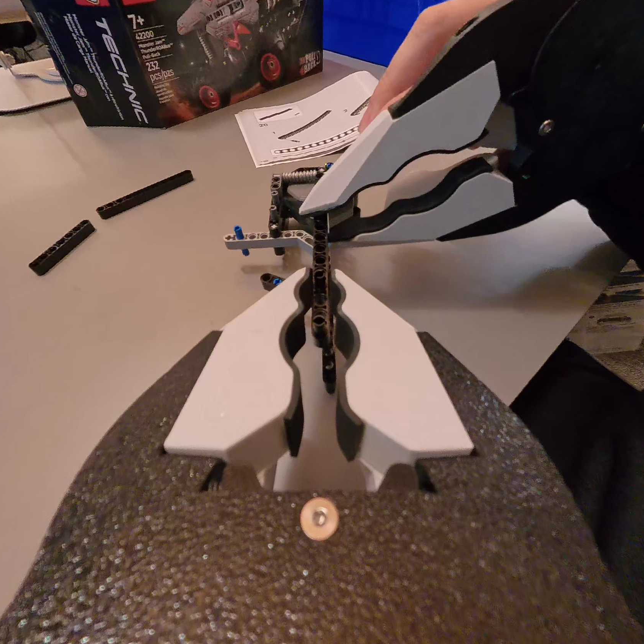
<question>What is the distance between the camera and point (171, 93), in centimetres? Roughly is fine.</question>
<answer>32 cm.</answer>
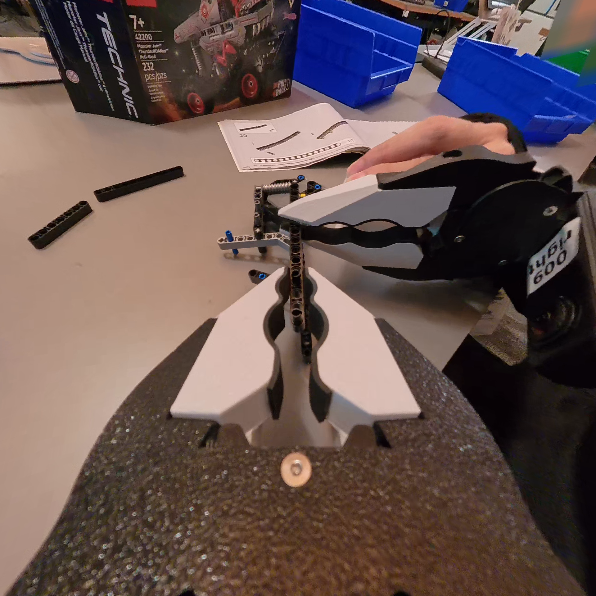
<question>What is the distance between the camera and the grey table near (129, 322), in centimetres? Roughly is fine.</question>
<answer>17 cm.</answer>
